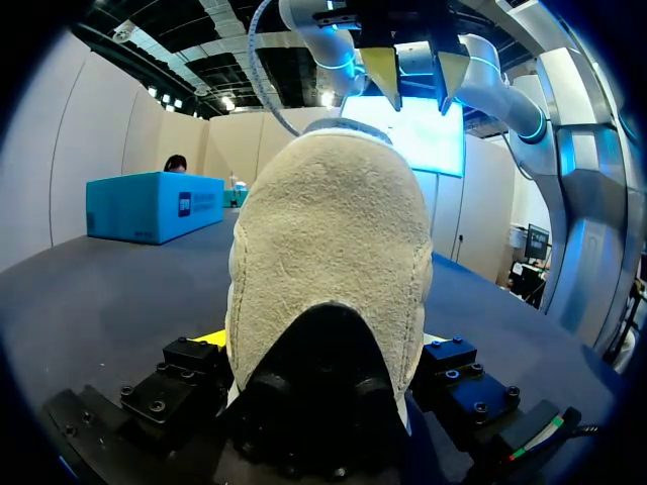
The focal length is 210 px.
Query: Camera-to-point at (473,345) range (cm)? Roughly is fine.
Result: 14 centimetres from the camera.
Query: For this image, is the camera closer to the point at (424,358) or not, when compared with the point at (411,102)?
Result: yep
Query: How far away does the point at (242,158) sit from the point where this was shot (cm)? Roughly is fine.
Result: I'd estimate 230 centimetres.
